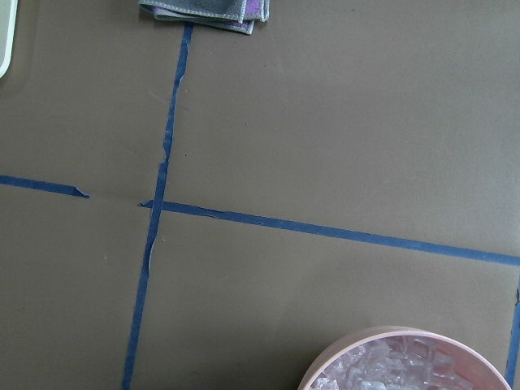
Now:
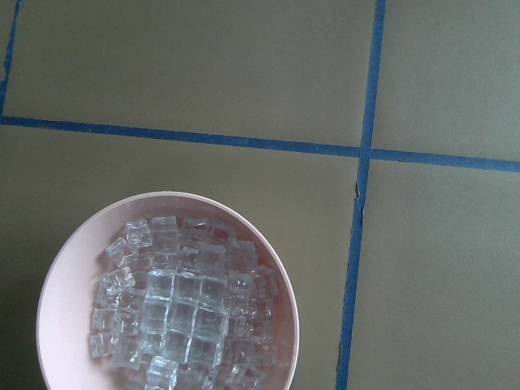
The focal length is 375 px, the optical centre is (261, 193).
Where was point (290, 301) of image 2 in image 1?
out of view
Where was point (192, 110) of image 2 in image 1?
[366, 211]
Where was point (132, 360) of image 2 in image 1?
out of view
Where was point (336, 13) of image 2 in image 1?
[506, 129]
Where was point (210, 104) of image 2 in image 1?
[384, 206]
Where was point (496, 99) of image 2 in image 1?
out of view
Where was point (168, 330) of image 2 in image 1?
out of view
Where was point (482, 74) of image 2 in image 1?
out of view
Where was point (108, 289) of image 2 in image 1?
out of view
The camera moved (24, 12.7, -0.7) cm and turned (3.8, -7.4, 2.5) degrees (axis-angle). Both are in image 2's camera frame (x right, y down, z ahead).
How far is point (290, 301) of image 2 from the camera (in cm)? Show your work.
Match in image 1: out of view, so can't triangulate
Depth: about 27.0 cm
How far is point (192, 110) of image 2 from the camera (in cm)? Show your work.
Match in image 1: (366, 211)
Lens distortion: small
Without the rotation = (366, 211) rotated by (-3.8, 7.4, -2.5) degrees = (423, 232)
Shift in x = 423 - 192 = 231 px
Pixels from centre = 423 - 261 = 162 px
Depth = (focal length * move right - pixels from centre * move ahead) / shift = (375 * 24 - 162 * (-0.7)) / 231 = (9000 - (-113.4)) / 231 = 9113.4 / 231 = 39.5 cm
